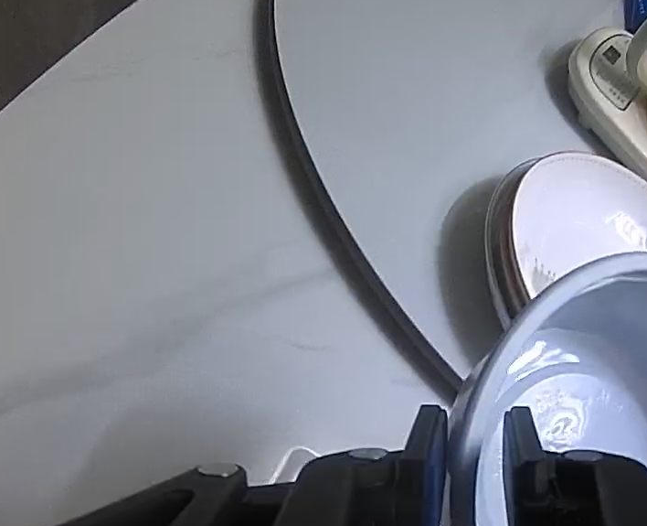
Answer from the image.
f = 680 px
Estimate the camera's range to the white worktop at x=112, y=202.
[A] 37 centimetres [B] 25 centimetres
[A]

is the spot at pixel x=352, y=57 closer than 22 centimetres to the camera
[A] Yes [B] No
[B]

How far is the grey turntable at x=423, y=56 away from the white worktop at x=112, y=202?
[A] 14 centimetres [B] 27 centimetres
[B]

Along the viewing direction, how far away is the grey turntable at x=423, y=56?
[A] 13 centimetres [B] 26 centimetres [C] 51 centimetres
[C]

